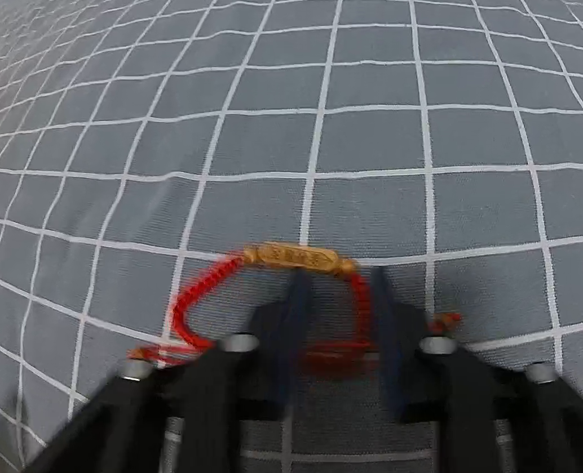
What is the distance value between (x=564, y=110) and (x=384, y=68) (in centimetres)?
10.2

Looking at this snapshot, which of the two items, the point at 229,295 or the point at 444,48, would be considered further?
the point at 444,48

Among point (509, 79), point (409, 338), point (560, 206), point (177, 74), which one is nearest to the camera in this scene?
point (409, 338)

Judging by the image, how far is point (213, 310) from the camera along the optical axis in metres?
0.13

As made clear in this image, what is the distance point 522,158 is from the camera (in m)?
0.13

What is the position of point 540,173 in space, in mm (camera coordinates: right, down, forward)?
(108, -25, 122)

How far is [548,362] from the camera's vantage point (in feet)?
0.31

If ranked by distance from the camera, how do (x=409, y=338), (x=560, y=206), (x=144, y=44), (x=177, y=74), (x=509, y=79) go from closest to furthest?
(x=409, y=338), (x=560, y=206), (x=509, y=79), (x=177, y=74), (x=144, y=44)

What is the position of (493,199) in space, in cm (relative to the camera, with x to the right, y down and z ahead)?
(8.1, -1.3, 12.2)

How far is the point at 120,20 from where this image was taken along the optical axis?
9.23 inches

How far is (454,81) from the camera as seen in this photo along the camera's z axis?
0.15 m

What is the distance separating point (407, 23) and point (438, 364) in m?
0.20

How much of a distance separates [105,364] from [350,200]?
125 millimetres

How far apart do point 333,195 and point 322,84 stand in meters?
0.07

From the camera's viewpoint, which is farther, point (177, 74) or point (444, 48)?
point (177, 74)

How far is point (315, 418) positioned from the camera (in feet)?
0.34

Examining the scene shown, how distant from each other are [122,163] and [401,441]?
0.578 feet

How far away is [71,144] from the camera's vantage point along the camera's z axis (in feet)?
0.59

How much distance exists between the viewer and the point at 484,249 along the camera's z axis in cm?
11.6

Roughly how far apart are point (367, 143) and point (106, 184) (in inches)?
5.22

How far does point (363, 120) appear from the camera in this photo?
149mm

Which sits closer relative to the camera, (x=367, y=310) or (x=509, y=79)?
(x=367, y=310)

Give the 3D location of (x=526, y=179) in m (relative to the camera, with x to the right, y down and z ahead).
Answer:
(0.099, -0.022, 0.122)
